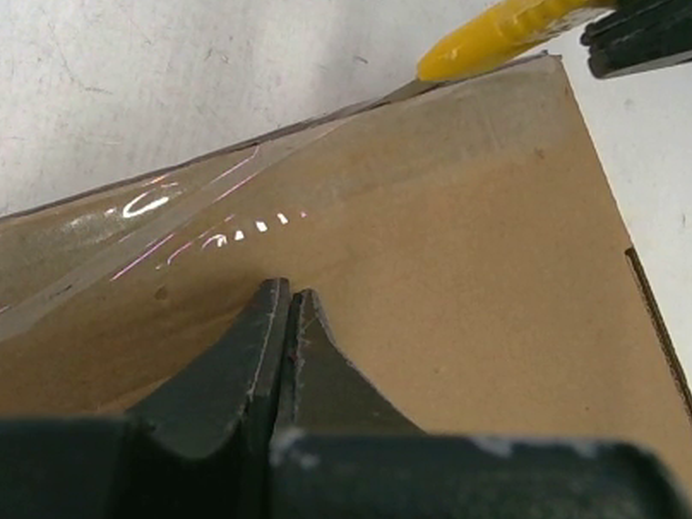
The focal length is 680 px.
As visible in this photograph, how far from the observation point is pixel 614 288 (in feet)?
0.851

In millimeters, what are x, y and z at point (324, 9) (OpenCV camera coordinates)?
(-8, -89, 236)

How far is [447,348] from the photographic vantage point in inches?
8.81

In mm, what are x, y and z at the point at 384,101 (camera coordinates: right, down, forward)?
(13, -55, 232)

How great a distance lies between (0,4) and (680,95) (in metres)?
0.284

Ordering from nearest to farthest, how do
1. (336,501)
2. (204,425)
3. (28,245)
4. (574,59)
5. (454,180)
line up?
1. (336,501)
2. (204,425)
3. (28,245)
4. (454,180)
5. (574,59)

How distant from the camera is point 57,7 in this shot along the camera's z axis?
7.68 inches

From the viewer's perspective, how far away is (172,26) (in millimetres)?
210

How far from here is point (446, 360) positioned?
0.731ft

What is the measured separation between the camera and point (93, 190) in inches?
7.62

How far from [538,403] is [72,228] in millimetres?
163

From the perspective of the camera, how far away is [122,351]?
184 millimetres

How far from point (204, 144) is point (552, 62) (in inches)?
5.47

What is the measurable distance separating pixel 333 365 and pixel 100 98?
0.139 meters

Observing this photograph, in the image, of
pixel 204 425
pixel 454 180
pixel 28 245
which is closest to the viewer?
pixel 204 425

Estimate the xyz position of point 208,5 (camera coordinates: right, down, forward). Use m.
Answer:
(-0.046, -0.084, 0.217)

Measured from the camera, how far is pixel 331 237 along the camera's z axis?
21.2 cm

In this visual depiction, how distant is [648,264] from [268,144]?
17.6 cm

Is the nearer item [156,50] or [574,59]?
[156,50]

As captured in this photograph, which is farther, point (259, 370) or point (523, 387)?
point (523, 387)

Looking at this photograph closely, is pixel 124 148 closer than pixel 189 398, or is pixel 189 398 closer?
pixel 189 398

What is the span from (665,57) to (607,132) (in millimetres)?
178

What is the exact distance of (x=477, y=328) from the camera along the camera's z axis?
23.0 centimetres
